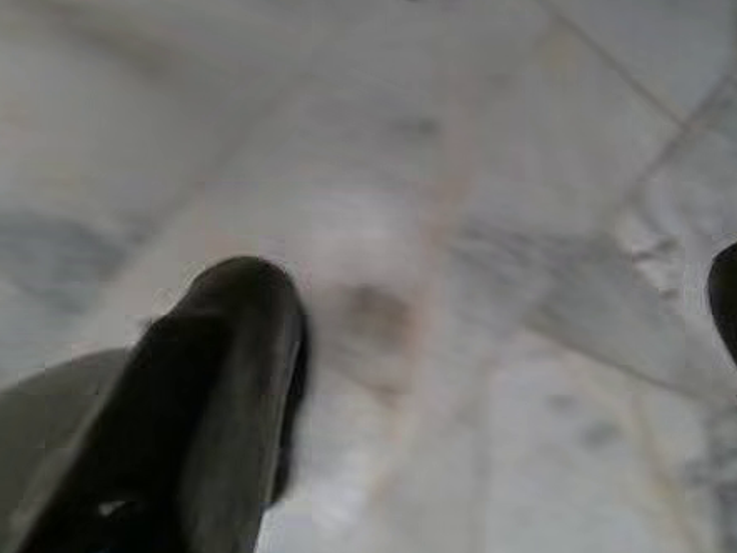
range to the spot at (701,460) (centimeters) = 64.5
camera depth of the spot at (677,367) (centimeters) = 64.3
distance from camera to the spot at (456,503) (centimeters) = 64.7
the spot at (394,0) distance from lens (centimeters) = 63.6
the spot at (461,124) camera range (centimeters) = 64.1
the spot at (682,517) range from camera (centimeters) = 64.7
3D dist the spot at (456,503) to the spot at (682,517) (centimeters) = 22.5
